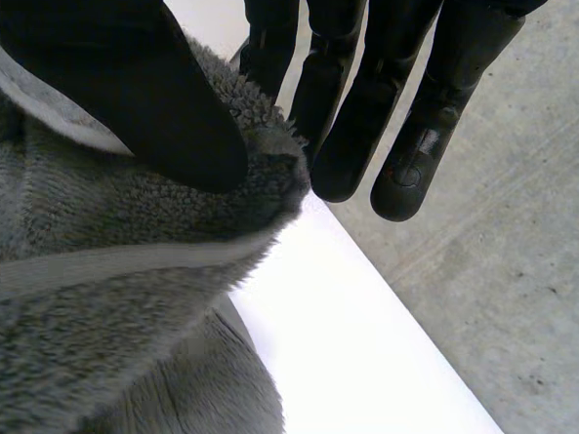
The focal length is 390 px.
(1) Which is more close to camera, point 321,335 or point 436,393?
Solution: point 321,335
(2) What depth would a depth sensor at the camera report for point 480,144?
Solution: 0.557 m
(3) How much distance separates the camera from point 437,355?
Solution: 0.542 m
(4) Quick one: depth of point 542,403?
Solution: 0.493 m
